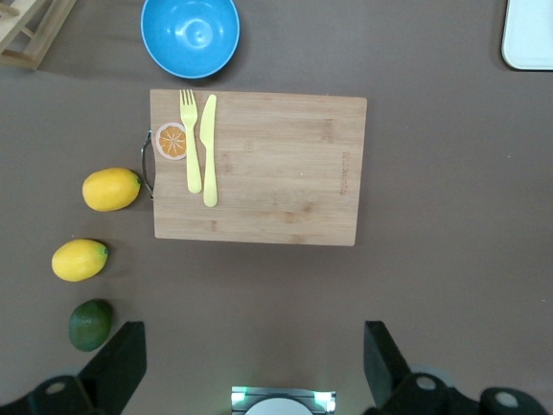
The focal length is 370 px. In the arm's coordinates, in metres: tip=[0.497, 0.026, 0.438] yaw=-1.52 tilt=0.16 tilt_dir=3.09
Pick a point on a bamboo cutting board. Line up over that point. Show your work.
Bamboo cutting board: pixel (289, 149)
Going straight down, the gripper lands at: (276, 161)
Offset right in the picture ~ 0.020 m
Offset up in the picture ~ 0.019 m
Picture right, in the arm's axes = (cos(yaw), sin(yaw)) = (cos(-1.52), sin(-1.52)) = (0.051, -0.999)
Picture up, in the arm's axes = (-sin(yaw), cos(yaw)) = (0.999, 0.051)
Move = offset right * picture right + offset up * picture up = 0.020 * (0.051, -0.999) + 0.019 * (0.999, 0.051) = (0.020, -0.019) m
Goal = tip + move = (0.497, 0.026) + (0.020, -0.019) = (0.517, 0.007) m
Length of the move = sqrt(0.020**2 + (-0.019)**2) = 0.028 m
Lined up to begin with (within 0.02 m)? 0.028 >= 0.02, so no
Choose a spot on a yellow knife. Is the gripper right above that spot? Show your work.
Yellow knife: pixel (206, 129)
Going straight down, the gripper lands at: (276, 161)
Offset right in the picture ~ -0.107 m
Offset up in the picture ~ 0.051 m
Picture right, in the arm's axes = (cos(yaw), sin(yaw)) = (cos(-1.52), sin(-1.52)) = (0.051, -0.999)
Picture up, in the arm's axes = (-sin(yaw), cos(yaw)) = (0.999, 0.051)
Move = offset right * picture right + offset up * picture up = -0.107 * (0.051, -0.999) + 0.051 * (0.999, 0.051) = (0.045, 0.109) m
Goal = tip + move = (0.497, 0.026) + (0.045, 0.109) = (0.542, 0.135) m
Length of the move = sqrt(0.045**2 + 0.109**2) = 0.118 m
Lined up (within 0.02 m)? 0.118 >= 0.02, so no
